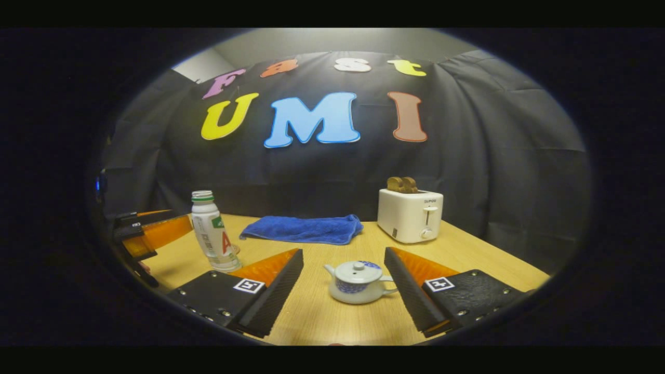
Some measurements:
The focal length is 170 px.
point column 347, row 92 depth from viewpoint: 60.8 centimeters
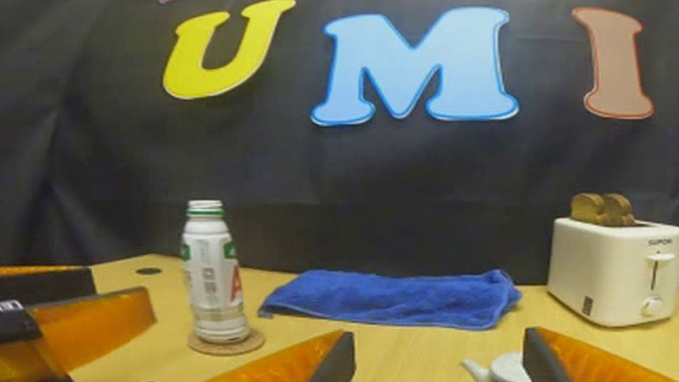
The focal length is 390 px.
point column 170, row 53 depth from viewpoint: 88.2 centimeters
